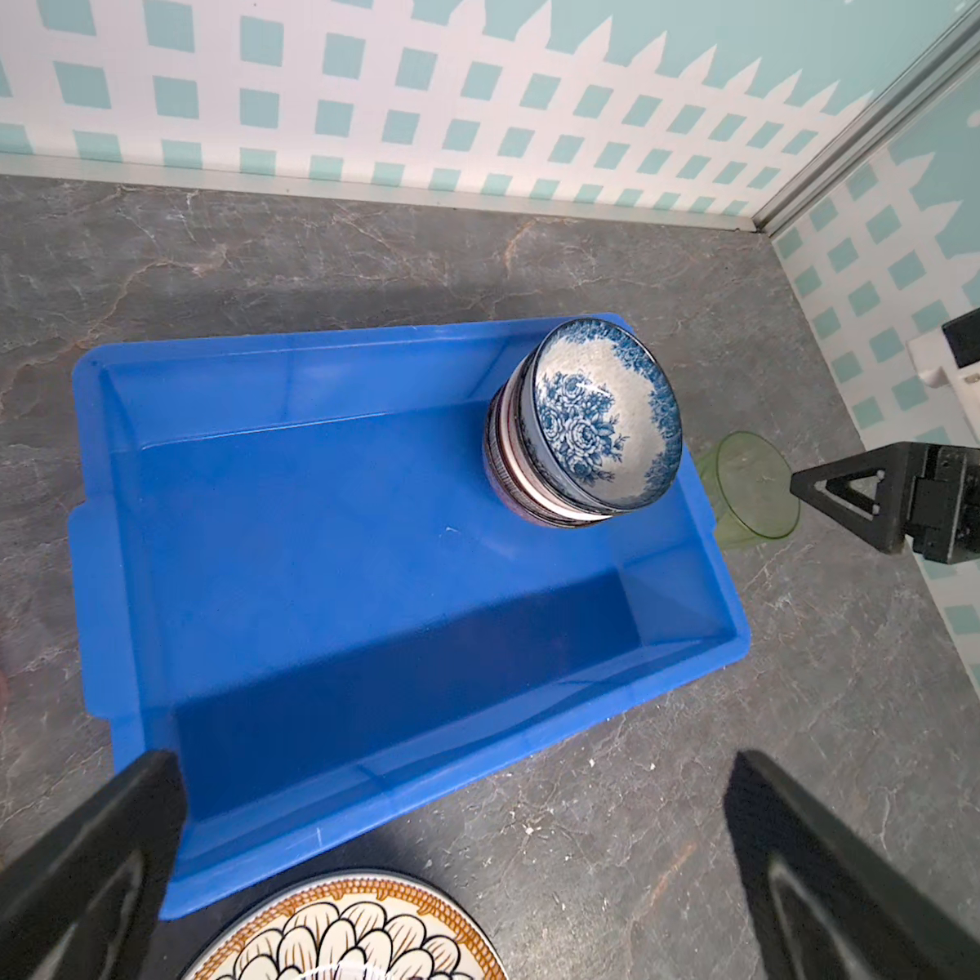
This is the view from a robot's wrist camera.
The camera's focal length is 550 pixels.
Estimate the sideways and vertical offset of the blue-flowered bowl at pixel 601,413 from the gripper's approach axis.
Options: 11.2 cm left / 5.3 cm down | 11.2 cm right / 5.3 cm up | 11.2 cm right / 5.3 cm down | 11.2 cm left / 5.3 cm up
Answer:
11.2 cm right / 5.3 cm down
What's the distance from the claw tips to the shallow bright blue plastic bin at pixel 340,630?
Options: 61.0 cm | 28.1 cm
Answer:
28.1 cm
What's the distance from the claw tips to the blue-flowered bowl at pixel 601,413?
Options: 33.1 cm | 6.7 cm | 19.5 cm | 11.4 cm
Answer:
33.1 cm
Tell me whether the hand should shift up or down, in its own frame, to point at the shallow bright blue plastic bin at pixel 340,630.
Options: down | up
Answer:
down
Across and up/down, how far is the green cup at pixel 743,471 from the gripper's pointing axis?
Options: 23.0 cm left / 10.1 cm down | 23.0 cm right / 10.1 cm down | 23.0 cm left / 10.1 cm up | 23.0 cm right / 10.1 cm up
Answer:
23.0 cm right / 10.1 cm down
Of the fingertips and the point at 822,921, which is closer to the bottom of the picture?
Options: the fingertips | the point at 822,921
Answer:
the point at 822,921
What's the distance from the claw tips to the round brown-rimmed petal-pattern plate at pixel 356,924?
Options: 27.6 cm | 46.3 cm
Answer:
27.6 cm
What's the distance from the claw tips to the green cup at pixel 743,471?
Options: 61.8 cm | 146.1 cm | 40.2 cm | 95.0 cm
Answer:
40.2 cm
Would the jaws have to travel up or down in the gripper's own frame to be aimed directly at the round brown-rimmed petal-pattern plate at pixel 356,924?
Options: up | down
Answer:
down
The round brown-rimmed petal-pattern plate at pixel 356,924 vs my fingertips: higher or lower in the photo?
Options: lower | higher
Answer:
lower
